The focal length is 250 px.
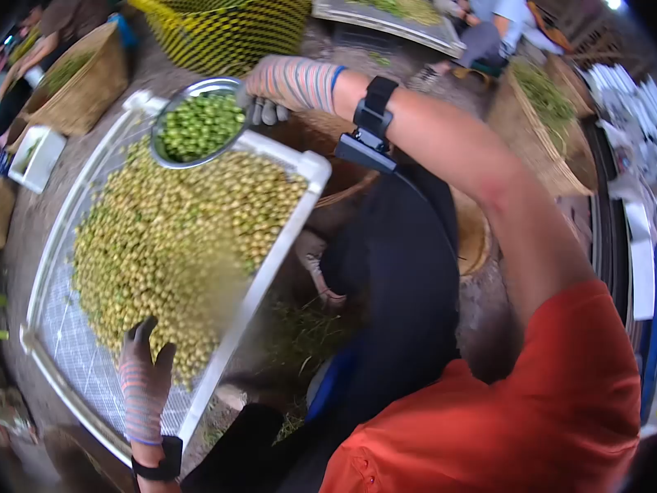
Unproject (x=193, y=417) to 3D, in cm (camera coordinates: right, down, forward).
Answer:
(-23.7, 30.2, 32.2)

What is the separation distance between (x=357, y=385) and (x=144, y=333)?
346 mm

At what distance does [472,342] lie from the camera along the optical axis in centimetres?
77.0

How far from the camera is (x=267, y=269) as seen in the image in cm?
40.1

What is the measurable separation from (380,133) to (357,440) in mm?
346

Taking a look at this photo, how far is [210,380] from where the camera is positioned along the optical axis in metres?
0.345

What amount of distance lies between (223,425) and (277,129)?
989 millimetres

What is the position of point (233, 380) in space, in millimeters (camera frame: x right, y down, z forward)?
(-261, 371, 596)

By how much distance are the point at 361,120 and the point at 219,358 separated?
397 mm

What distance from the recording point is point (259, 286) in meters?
0.391

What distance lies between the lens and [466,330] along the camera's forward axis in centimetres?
77.3

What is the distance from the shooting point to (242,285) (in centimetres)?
40.9

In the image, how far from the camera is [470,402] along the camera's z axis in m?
0.165

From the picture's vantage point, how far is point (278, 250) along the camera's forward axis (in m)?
0.411

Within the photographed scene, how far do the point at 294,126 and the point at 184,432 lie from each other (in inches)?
37.07

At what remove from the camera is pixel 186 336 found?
14.93 inches

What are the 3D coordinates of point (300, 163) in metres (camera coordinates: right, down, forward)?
(-0.052, -0.153, 0.448)

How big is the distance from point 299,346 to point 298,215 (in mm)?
321
